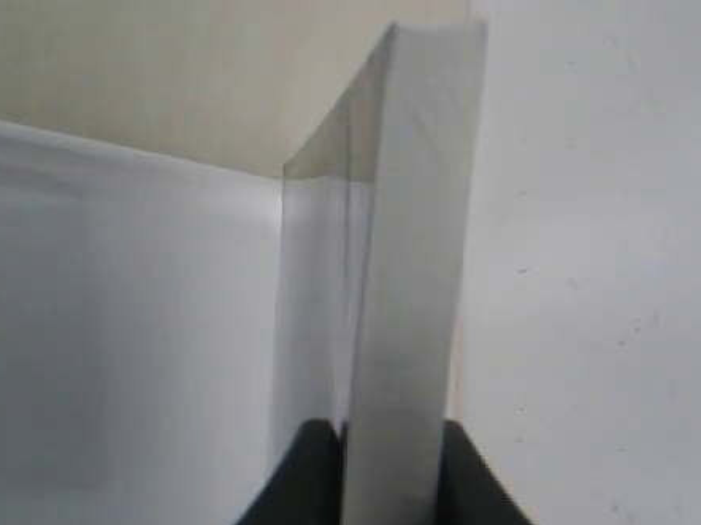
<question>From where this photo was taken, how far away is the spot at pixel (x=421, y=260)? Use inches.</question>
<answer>Estimated at 3.6 inches.</answer>
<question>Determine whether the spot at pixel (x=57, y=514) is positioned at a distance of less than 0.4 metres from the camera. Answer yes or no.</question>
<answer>Yes</answer>
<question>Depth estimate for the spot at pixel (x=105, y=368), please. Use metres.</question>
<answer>About 0.310 metres.</answer>
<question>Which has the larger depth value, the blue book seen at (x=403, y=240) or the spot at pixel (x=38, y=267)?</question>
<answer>The farther one is the spot at pixel (x=38, y=267).</answer>
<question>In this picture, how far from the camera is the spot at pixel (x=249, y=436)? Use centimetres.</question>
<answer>It's 37.5 centimetres away.</answer>
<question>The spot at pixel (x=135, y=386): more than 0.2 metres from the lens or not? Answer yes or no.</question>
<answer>Yes</answer>
